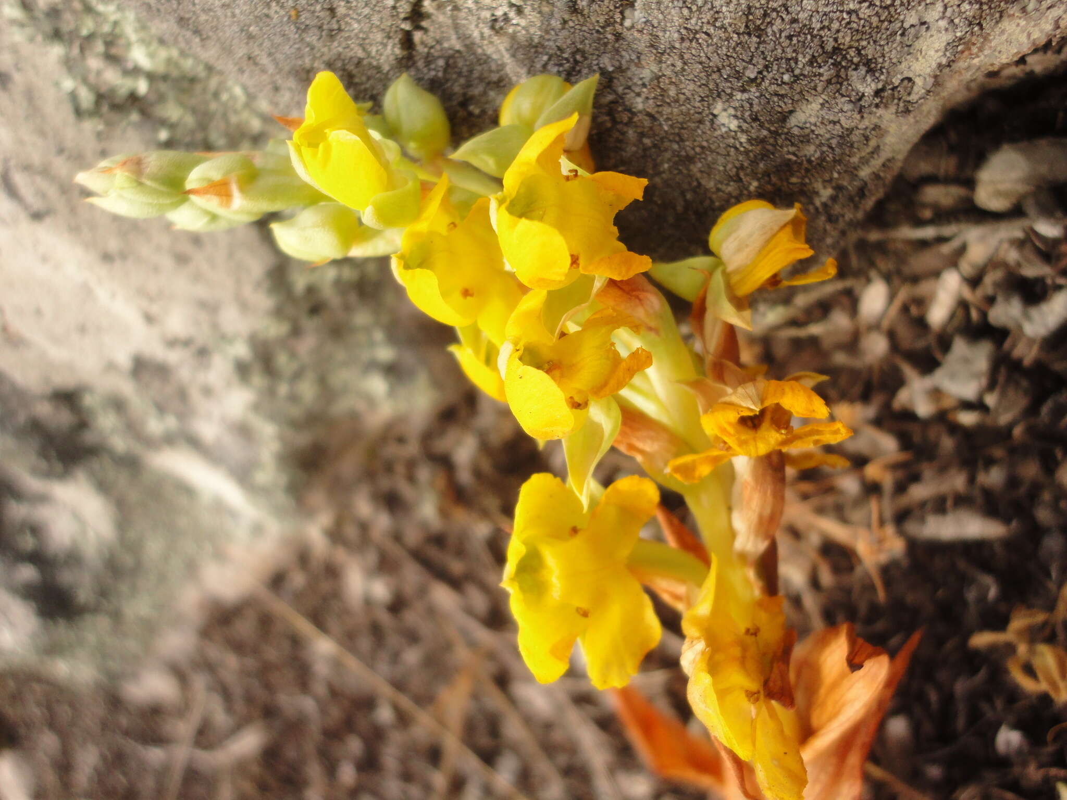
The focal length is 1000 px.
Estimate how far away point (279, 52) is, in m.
0.089
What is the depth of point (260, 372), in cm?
11.6
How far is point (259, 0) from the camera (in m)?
0.084
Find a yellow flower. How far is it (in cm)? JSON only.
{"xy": [581, 579], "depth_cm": 7.8}
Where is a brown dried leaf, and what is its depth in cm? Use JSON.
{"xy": [668, 742], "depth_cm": 11.0}
